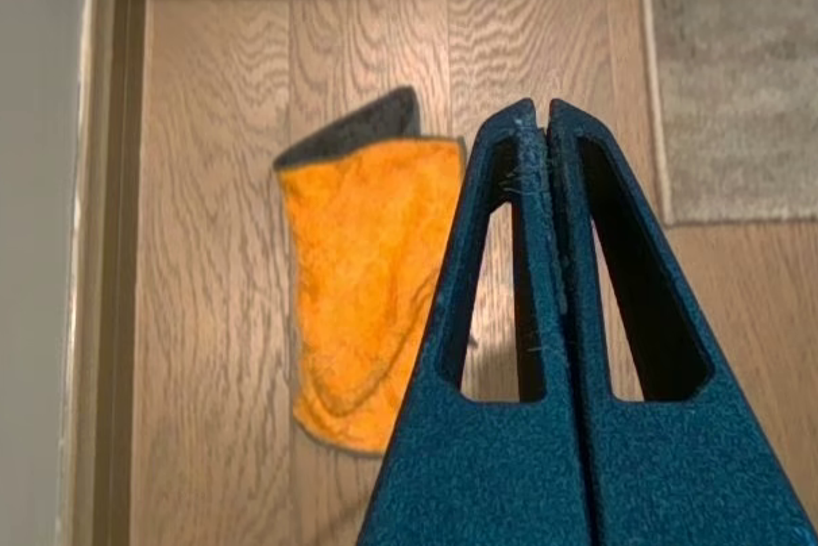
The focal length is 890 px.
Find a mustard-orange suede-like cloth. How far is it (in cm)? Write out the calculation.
Pixel: (373, 200)
Edge pixels: (370, 145), (370, 452)
Size in pixels = 452 - 145 = 307 px
Actual size ~ 22.6 cm
Depth = focal length * actual size / size in pixels = 890 * 22.6 / 307 = 65.5 cm
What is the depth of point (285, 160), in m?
0.680
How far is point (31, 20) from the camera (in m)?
0.550
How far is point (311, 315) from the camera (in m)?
0.640
